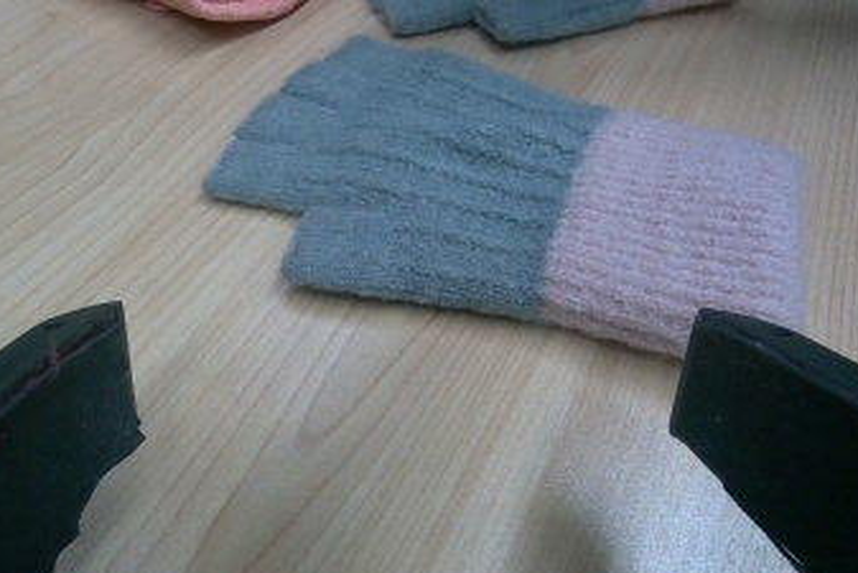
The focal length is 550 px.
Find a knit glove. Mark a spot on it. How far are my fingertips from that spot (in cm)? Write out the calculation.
Where the fingertips would meet: pixel (398, 342), depth: about 11.4 cm
Knit glove: pixel (518, 202), depth: about 14.8 cm
Ahead = object depth - fingertip depth = 14.8 - 11.4 = 3.4 cm
Right of the fingertips: about 3.5 cm
Down from the fingertips: about -3.5 cm
Distance = sqrt(ahead^2 + right^2 + down^2) = sqrt(3.4^2 + 3.5^2 + (-3.5)^2) = 6.0 cm
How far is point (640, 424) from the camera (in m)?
0.121
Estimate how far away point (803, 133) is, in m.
0.181
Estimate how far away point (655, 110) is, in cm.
19.2
